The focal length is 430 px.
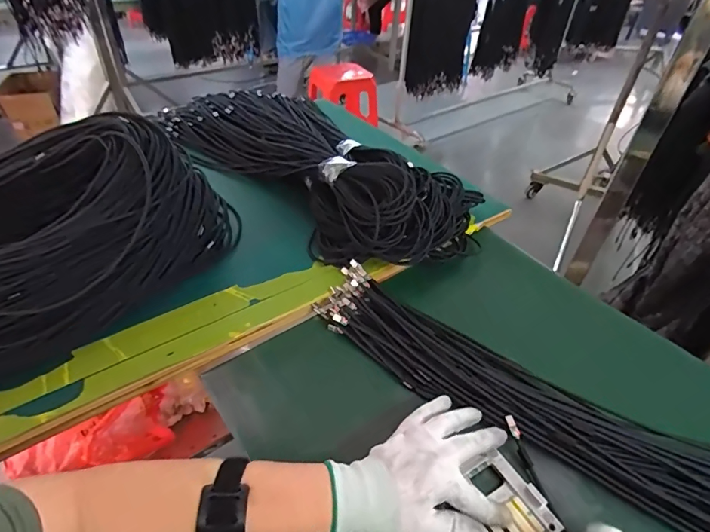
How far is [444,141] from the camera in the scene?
2.613 meters

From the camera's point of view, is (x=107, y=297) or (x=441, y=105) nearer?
(x=107, y=297)

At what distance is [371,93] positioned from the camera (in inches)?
87.64

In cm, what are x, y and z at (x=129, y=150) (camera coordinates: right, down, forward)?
(-24.9, -12.8, 47.3)

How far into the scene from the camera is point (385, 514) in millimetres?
341

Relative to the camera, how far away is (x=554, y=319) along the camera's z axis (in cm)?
66.0

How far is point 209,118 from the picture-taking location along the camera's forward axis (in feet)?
2.816

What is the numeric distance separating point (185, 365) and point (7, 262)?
20.3 centimetres

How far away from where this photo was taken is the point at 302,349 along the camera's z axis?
532 millimetres

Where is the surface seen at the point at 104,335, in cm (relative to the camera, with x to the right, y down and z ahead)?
(-29.2, 8.1, 50.1)

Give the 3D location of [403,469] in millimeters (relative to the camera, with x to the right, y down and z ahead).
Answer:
(40, 170, 359)

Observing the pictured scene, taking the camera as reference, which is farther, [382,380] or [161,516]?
[382,380]

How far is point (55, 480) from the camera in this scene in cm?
31.7

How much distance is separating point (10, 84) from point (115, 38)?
1.837 feet

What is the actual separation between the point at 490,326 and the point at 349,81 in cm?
191.9

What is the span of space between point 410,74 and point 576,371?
2.107m

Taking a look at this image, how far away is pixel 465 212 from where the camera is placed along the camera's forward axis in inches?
26.12

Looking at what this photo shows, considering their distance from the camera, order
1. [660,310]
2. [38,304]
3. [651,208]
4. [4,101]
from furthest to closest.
[4,101] → [651,208] → [660,310] → [38,304]

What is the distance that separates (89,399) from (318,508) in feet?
0.885

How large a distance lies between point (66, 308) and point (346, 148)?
17.99 inches

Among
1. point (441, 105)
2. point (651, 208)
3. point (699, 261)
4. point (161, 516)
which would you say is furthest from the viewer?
point (441, 105)

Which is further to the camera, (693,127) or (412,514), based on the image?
(693,127)

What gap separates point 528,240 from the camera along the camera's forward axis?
6.545 ft
